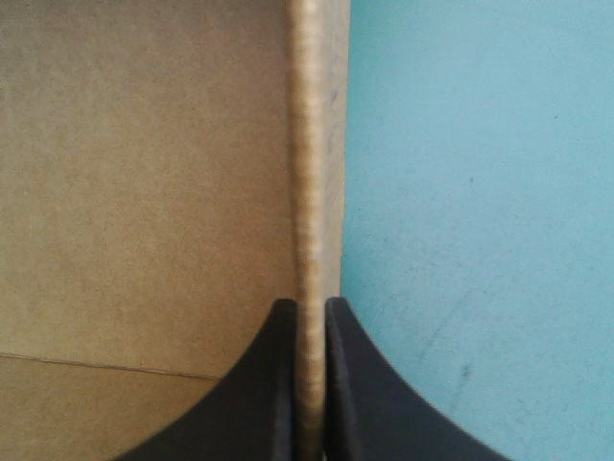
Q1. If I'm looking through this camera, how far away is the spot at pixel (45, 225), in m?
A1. I'd say 0.187 m.

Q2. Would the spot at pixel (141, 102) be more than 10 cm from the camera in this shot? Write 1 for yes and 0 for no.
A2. 1

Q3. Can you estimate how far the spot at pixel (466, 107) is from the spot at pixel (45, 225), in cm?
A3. Close to 33.1 cm.

